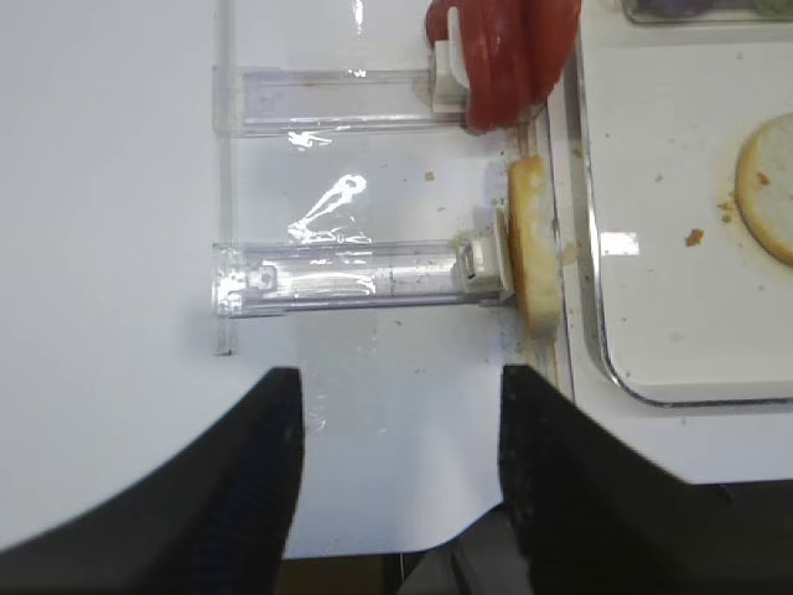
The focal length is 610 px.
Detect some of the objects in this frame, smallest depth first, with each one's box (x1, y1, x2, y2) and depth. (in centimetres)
bread slice: [509, 156, 563, 338], 24.9 cm
red tomato slice: [524, 0, 582, 104], 27.7 cm
red tomato slice: [460, 0, 494, 133], 29.1 cm
clear plastic container: [213, 240, 503, 319], 32.9 cm
white tray: [580, 1, 793, 404], 32.9 cm
bread slice: [737, 114, 793, 265], 33.4 cm

